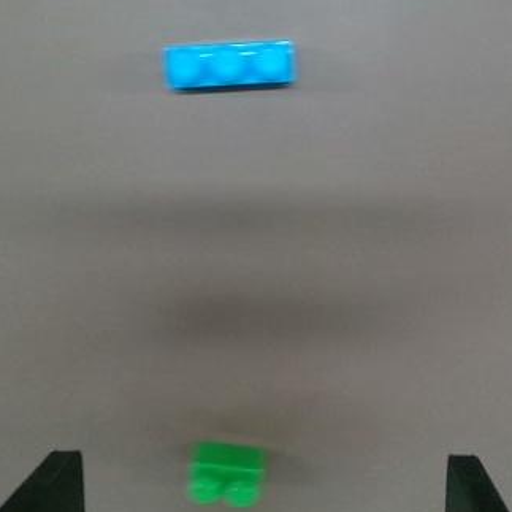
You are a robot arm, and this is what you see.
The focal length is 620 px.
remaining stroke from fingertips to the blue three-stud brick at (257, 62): 31cm
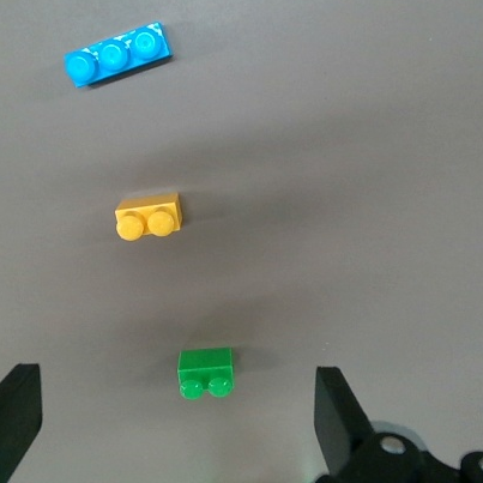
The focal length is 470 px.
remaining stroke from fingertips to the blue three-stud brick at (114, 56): 27cm
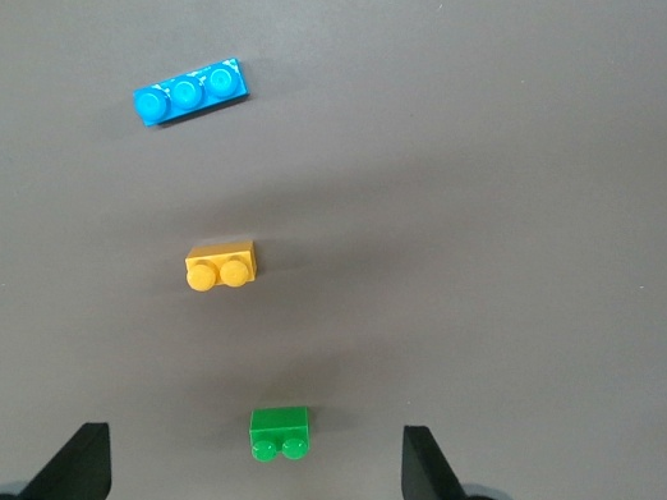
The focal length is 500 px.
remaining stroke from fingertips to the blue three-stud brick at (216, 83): 27cm
